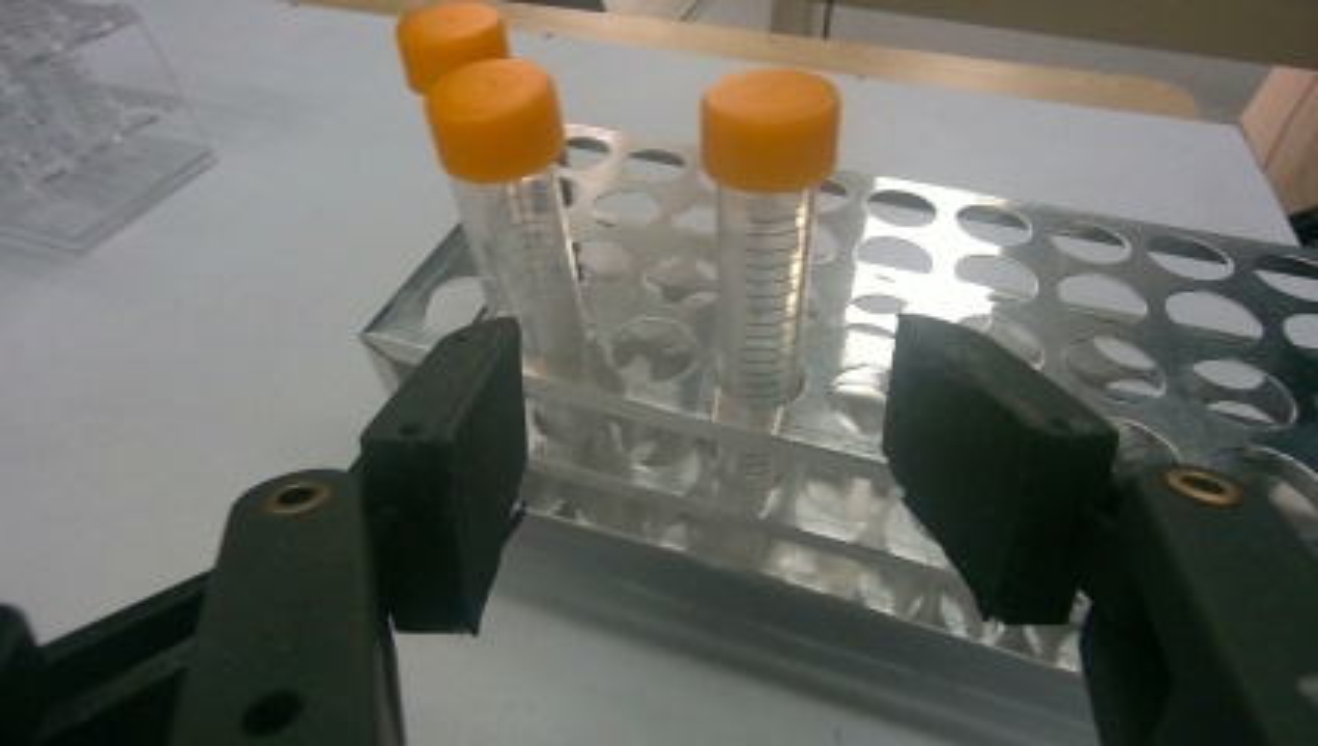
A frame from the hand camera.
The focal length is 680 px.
Does the orange cap at (772, 110) measure less than 0.05 meters from side to side? Yes or no?
Yes

The perforated metal rack at (1161, 315) and the orange cap at (772, 110): which of them is farther from the lens?
The perforated metal rack

